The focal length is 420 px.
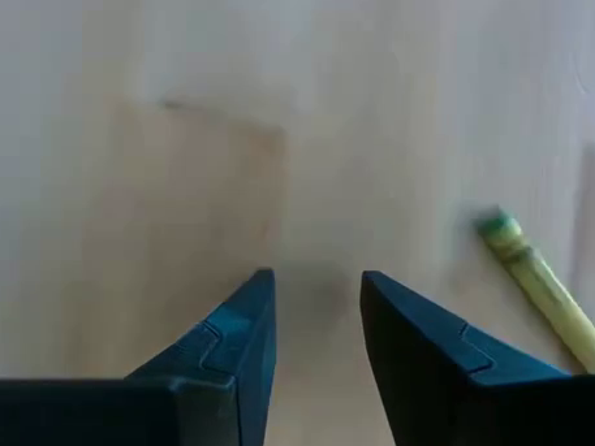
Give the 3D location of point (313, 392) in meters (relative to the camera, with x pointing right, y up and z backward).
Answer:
(0.004, -0.044, -0.110)

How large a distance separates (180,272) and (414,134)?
0.07 meters

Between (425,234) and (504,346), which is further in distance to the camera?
(425,234)

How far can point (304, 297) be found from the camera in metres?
0.11

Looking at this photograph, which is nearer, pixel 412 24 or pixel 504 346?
pixel 504 346

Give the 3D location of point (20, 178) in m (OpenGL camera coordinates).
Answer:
(-0.067, 0.011, -0.101)

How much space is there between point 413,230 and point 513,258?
0.03m

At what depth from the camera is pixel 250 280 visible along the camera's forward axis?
0.328 feet

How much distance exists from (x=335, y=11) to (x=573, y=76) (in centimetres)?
7.3

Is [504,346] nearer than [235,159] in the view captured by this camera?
Yes

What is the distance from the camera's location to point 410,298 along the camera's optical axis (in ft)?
0.29

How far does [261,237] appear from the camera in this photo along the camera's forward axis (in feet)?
0.36

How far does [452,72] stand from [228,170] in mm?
69

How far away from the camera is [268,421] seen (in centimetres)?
10.8

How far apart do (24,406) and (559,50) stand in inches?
5.93

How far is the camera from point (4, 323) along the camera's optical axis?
3.90 inches

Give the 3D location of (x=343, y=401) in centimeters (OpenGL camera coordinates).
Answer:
(1.2, -4.7, -11.1)

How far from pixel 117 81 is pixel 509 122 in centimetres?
10.7

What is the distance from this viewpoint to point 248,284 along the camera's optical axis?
0.314 feet

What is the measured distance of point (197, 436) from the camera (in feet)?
0.12

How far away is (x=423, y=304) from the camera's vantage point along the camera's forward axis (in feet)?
0.28
